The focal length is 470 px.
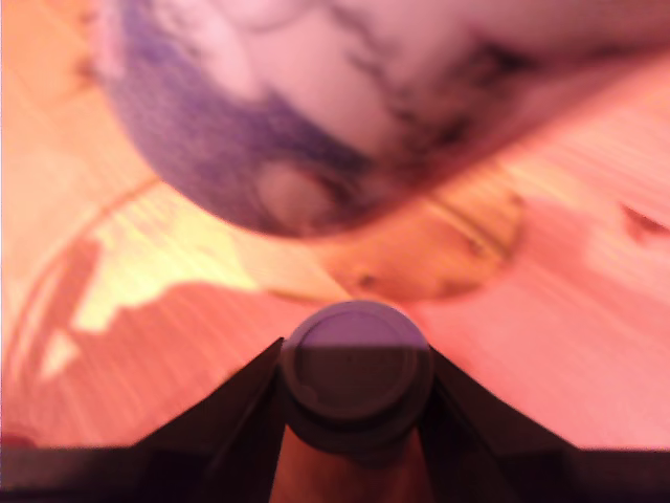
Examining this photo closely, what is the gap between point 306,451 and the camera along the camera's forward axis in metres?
0.14

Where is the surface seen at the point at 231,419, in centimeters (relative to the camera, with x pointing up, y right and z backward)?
(-3.1, -2.0, -8.8)

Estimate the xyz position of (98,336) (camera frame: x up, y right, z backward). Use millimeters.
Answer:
(-30, -86, -170)

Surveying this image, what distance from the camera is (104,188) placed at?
0.22m

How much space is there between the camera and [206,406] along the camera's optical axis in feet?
0.30

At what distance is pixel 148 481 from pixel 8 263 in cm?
18.4

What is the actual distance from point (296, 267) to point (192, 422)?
0.09 metres

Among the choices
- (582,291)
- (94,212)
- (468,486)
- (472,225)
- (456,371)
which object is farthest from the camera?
(94,212)

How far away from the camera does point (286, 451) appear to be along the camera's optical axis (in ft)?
0.45

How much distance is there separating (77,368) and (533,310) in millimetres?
153

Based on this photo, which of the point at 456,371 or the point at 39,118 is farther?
the point at 39,118

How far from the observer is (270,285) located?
0.17 meters

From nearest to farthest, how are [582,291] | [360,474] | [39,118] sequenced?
[360,474] < [582,291] < [39,118]

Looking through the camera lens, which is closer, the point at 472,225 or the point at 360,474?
the point at 360,474

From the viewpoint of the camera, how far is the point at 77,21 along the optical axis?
0.32 metres

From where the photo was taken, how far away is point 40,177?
0.23 metres

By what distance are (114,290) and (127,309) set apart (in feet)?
0.04

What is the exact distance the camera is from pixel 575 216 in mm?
171

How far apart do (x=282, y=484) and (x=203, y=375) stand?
4.4 centimetres

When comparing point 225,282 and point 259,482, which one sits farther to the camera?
point 225,282

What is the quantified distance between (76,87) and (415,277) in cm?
22.7

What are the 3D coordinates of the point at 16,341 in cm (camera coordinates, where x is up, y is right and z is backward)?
(-3.3, -11.9, -17.5)

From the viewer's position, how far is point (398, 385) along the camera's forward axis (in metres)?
0.10
